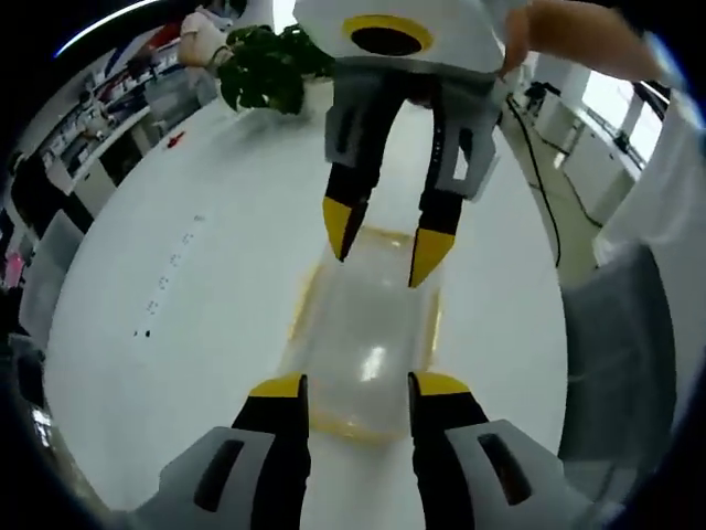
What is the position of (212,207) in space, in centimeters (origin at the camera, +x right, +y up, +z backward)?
(-25.5, 10.3, -34.2)

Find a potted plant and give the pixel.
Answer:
(265, 67)

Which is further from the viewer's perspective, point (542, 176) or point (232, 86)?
point (542, 176)

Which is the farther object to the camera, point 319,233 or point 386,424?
point 319,233

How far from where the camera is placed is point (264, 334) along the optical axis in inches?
9.42

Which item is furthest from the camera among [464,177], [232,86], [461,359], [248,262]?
[232,86]

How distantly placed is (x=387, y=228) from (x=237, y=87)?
0.43m

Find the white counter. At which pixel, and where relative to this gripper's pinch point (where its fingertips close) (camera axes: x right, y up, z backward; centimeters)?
(198, 309), offset (-20.7, -0.6, -12.5)

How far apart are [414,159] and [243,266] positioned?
347 millimetres

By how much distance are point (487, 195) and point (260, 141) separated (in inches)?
19.10

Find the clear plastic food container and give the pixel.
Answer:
(368, 337)

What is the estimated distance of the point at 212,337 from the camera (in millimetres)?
233

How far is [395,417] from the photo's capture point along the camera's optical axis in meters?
0.20

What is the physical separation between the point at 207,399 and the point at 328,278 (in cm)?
20.9

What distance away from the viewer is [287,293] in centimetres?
26.5

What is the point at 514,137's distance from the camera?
217.3cm

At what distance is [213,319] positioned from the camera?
244 mm

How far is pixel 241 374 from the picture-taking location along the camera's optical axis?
0.701 feet

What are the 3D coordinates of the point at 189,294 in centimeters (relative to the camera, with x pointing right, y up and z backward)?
(-23.3, -3.8, -26.0)

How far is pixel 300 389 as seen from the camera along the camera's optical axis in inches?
3.52
